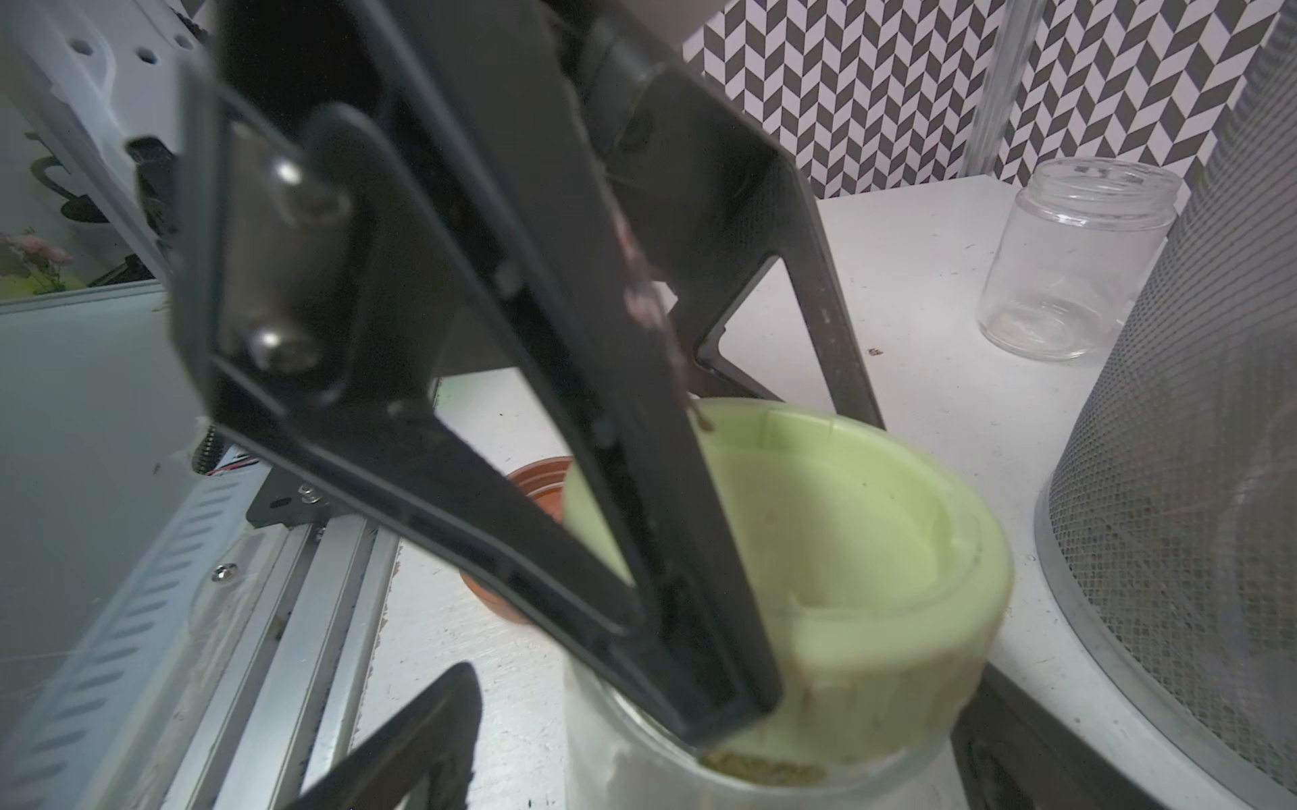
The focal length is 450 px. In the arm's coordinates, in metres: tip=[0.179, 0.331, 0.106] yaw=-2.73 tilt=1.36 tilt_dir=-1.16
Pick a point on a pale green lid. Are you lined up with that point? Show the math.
Pale green lid: at (867, 701)
Spot straight below the gripper: (671, 805)
Error right in the image ≈ 0.023 m
Error up in the image ≈ -0.021 m, after correcting for the viewing angle (in raw pixels, the point is above the landing spot)
Image right, in the arm's axes = (cos(yaw), sin(yaw)) = (cos(-2.73), sin(-2.73)) = (-0.916, -0.400)
Image up, in the arm's axes = (-sin(yaw), cos(yaw)) = (0.400, -0.916)
Move = error right × image right + error up × image up = 0.023 × (-0.916, -0.400) + (-0.021) × (0.400, -0.916) = (-0.029, 0.010) m
Goal = tip + move = (0.179, 0.331) + (-0.029, 0.010) = (0.150, 0.341) m
Distance to move = √((-0.029)² + 0.010²) = 0.031 m
Lined up (within 0.02 m)? 0.031 ≥ 0.02, so no
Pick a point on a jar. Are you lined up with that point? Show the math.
Jar: at (1091, 217)
Spot straight below the gripper: (671, 805)
Error right in the image ≈ 0.262 m
Error up in the image ≈ 0.247 m
Image right, in the arm's axes = (cos(yaw), sin(yaw)) = (cos(-2.73), sin(-2.73)) = (-0.916, -0.400)
Image up, in the arm's axes = (-sin(yaw), cos(yaw)) = (0.400, -0.916)
Move = error right × image right + error up × image up = 0.262 × (-0.916, -0.400) + 0.247 × (0.400, -0.916) = (-0.141, -0.331) m
Goal = tip + move = (0.179, 0.331) + (-0.141, -0.331) = (0.038, 0.000) m
Distance to move = √((-0.141)² + (-0.331)²) = 0.360 m
Lined up (within 0.02 m)? 0.360 ≥ 0.02, so no
